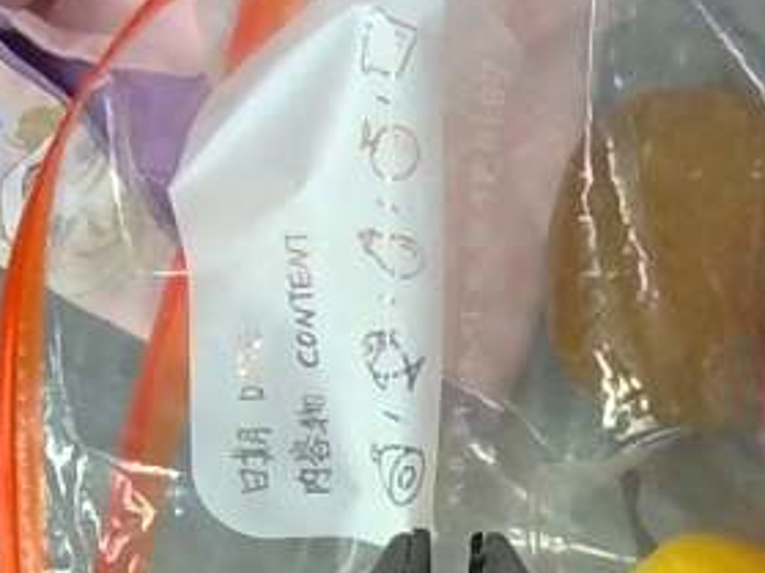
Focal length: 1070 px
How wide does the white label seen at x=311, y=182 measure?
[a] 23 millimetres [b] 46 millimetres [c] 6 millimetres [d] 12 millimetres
b
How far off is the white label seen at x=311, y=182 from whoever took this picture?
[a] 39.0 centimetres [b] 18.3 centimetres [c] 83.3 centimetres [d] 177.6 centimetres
b
